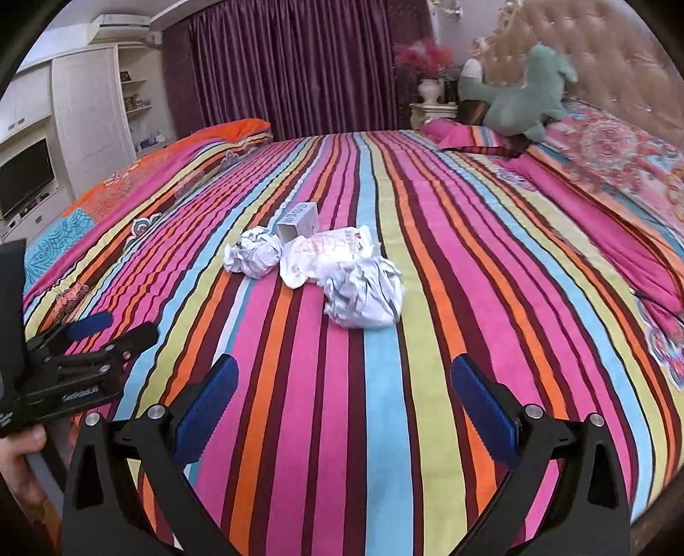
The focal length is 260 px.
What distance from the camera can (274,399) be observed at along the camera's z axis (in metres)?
0.203

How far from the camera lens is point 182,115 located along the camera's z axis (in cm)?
222.2

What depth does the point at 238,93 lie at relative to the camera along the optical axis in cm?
213.4

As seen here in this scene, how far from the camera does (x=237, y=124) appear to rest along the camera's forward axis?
1171 mm

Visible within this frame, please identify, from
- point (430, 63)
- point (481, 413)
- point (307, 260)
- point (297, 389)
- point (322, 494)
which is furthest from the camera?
point (430, 63)

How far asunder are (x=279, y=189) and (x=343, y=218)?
9.85 inches

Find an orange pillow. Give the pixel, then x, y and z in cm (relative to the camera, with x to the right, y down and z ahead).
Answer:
(231, 128), at (-60.7, -81.2, 112.0)

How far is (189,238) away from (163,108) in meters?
3.218

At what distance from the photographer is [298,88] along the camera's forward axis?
7.023 feet

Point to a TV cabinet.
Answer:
(41, 213)

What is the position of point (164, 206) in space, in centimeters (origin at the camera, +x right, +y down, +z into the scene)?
(-53.1, -22.1, 61.1)

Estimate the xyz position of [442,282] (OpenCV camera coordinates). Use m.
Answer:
(0.113, 0.001, 0.293)

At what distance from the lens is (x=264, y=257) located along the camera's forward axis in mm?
311

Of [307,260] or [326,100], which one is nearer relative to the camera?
[307,260]

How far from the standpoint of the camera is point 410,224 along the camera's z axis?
0.407 metres

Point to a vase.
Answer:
(432,92)

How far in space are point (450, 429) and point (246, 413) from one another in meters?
0.168

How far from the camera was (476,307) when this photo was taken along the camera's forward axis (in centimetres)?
25.7

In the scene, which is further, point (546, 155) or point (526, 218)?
point (546, 155)

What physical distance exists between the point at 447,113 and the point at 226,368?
1.800 m
